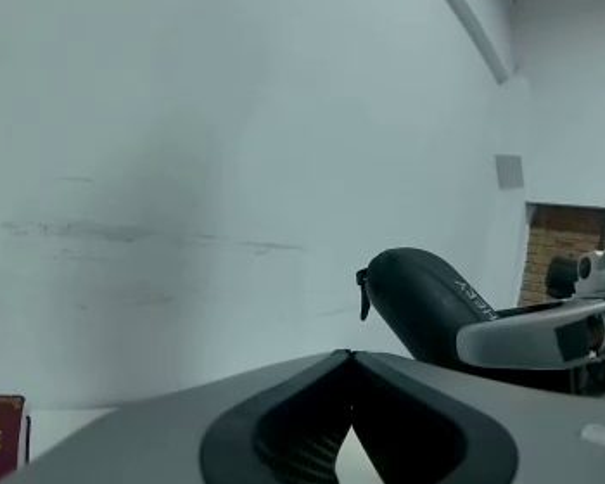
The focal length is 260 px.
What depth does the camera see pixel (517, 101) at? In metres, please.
Estimated at 1.047 metres.
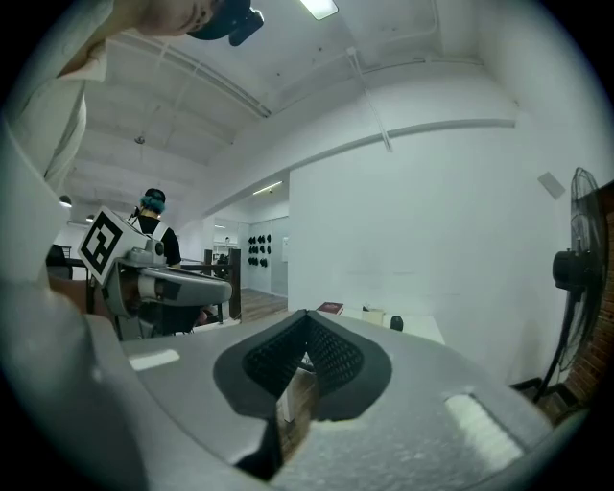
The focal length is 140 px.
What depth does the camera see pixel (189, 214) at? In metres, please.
Estimated at 3.775 metres.
